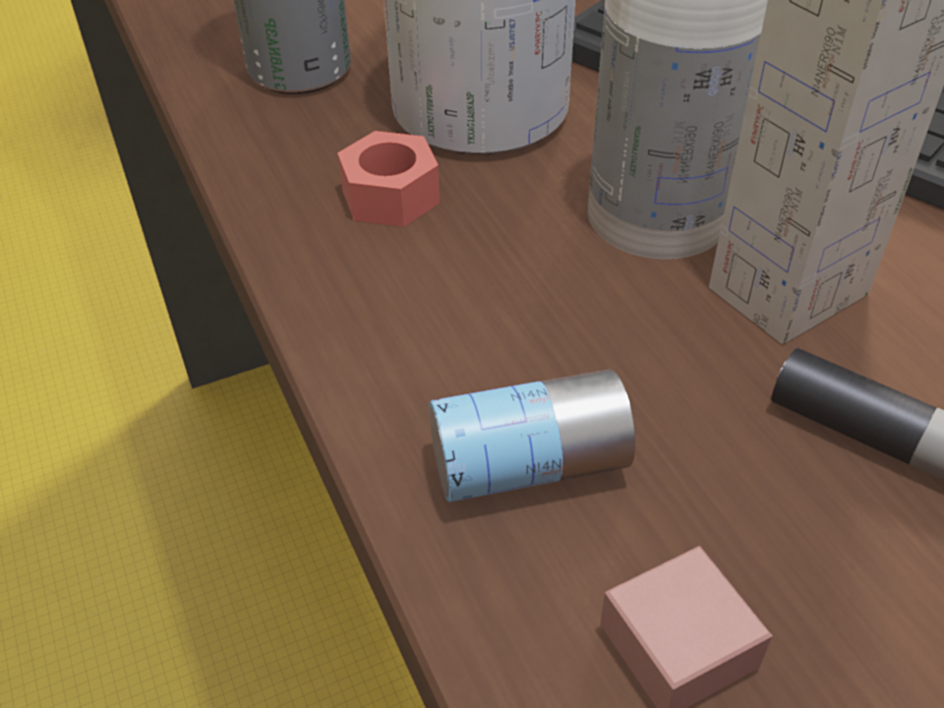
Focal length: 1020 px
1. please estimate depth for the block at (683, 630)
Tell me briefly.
I'd estimate 281 mm.
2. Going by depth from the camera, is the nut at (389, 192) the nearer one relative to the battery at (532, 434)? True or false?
False
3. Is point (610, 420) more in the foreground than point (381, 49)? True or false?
True
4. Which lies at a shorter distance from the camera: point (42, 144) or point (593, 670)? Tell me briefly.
I'd say point (593, 670).
